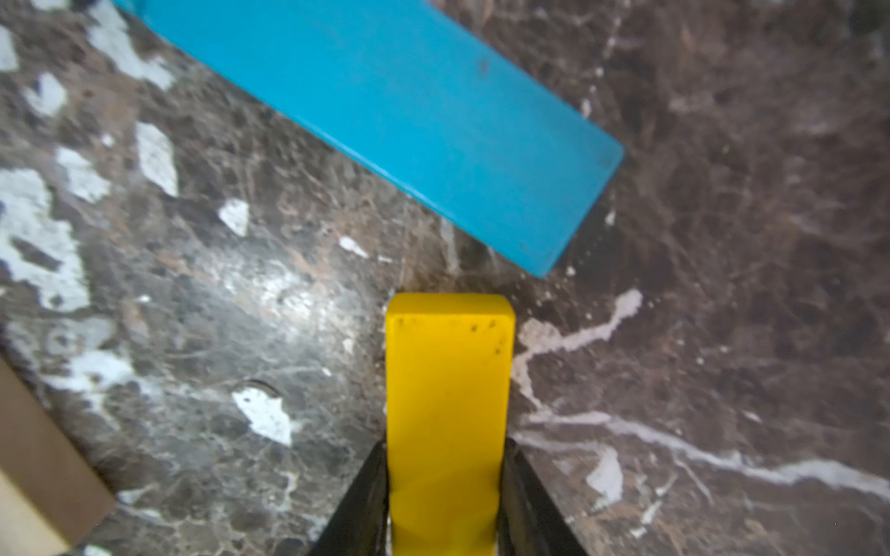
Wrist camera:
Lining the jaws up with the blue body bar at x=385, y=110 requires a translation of 11 millimetres to the left and 88 millimetres up.
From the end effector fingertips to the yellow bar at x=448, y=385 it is 34 millimetres.
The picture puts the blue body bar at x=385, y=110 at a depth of 59 millimetres.
